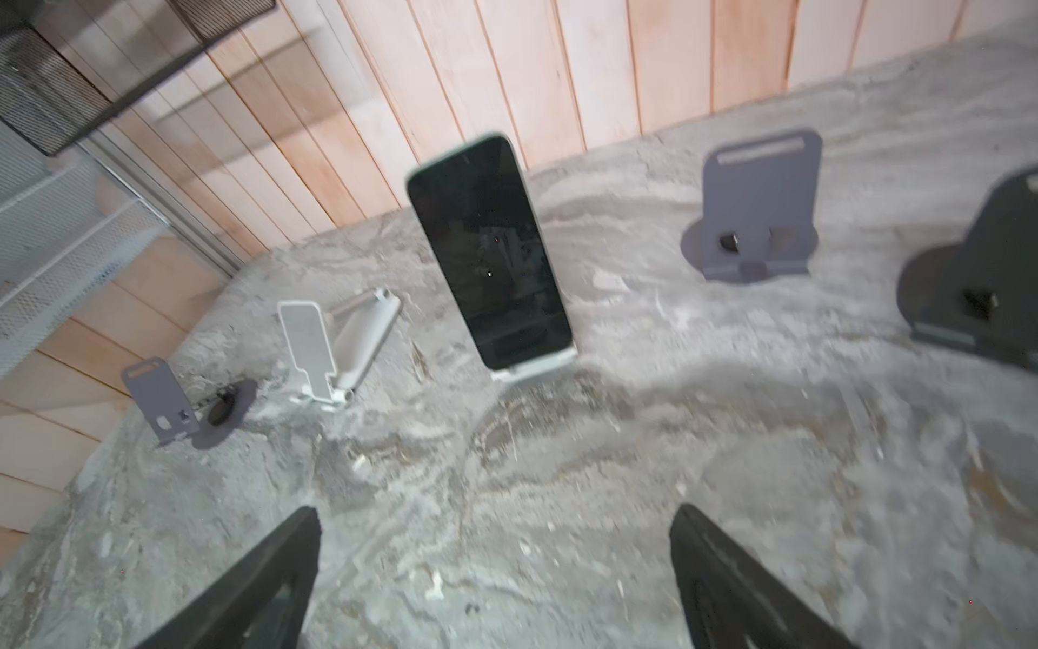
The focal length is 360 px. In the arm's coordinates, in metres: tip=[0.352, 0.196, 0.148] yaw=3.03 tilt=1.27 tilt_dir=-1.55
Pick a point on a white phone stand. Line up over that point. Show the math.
White phone stand: at (333, 363)
Going straight down, the gripper lands at: (599, 606)
Error right in the picture ≈ -0.198 m
Error up in the picture ≈ 0.179 m
Picture right, in the arm's axes = (cos(yaw), sin(yaw)) = (cos(3.03), sin(3.03)) = (-0.994, 0.111)
Picture up, in the arm's axes = (-sin(yaw), cos(yaw)) = (-0.111, -0.994)
Move = error right · picture right + error up · picture up = -0.198 · (-0.994, 0.111) + 0.179 · (-0.111, -0.994) = (0.177, -0.200) m
Target = tip + move = (0.352, 0.196) + (0.177, -0.200) = (0.529, -0.004) m
Distance to move = √(0.177² + (-0.200)²) = 0.267 m
Already lined up (within 0.02 m)? 0.267 ≥ 0.02, so no
